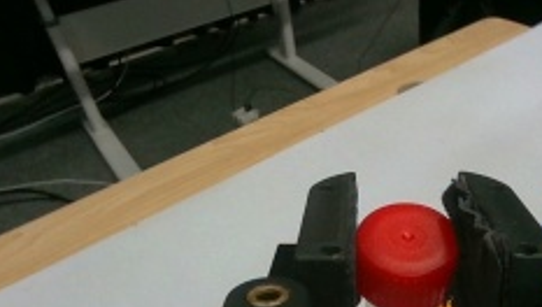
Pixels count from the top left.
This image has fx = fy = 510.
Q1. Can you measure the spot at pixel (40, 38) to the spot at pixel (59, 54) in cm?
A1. Best guess: 47 cm.

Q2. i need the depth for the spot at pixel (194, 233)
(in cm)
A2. Looks like 42 cm.

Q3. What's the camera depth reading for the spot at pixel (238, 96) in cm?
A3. That's 188 cm.

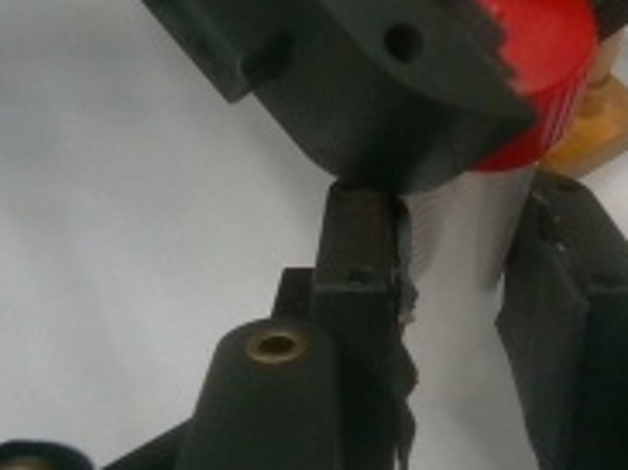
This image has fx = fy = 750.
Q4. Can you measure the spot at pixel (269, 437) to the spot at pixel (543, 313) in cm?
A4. Best guess: 4 cm.

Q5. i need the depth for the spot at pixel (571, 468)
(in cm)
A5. Looks like 8 cm.

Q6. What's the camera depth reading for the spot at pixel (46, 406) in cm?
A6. That's 22 cm.

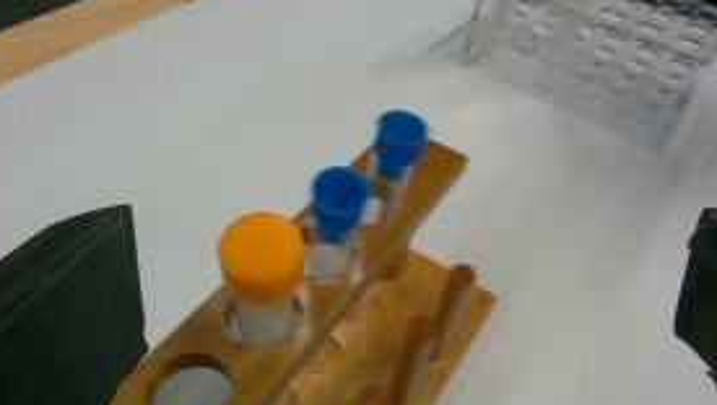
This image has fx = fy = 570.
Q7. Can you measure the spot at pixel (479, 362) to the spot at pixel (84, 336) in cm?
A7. Best guess: 21 cm.

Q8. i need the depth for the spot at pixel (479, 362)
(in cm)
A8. Looks like 26 cm.

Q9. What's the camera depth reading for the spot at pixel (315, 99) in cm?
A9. That's 39 cm.

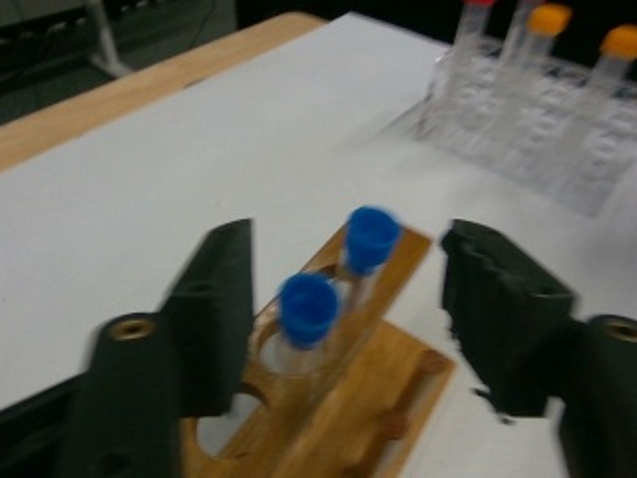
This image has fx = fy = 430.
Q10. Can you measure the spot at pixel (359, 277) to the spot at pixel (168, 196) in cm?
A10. Best guess: 21 cm.

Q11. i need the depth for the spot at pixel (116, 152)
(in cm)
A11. Looks like 34 cm.

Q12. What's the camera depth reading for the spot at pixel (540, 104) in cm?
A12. That's 31 cm.

